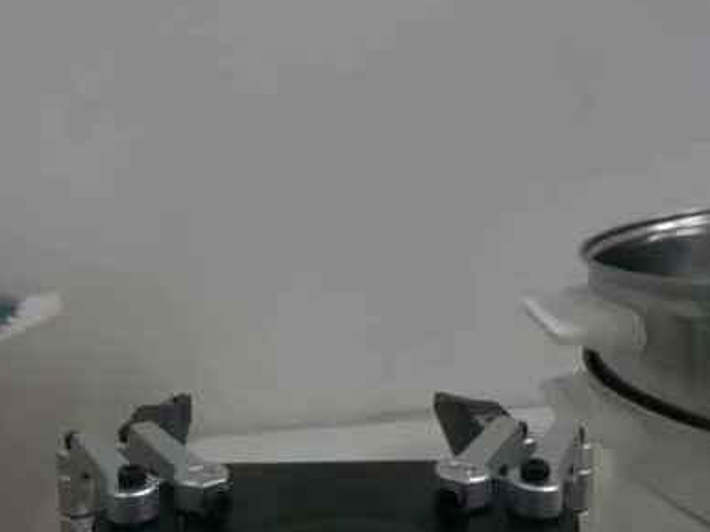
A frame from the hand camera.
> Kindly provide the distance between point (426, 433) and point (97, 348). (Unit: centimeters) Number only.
40.3
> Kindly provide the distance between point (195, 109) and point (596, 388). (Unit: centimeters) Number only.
49.1
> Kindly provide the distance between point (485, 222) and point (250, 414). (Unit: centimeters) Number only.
35.3
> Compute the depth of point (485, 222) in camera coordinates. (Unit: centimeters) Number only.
67.5
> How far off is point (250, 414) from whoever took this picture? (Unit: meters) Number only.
0.728
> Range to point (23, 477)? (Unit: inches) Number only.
29.7
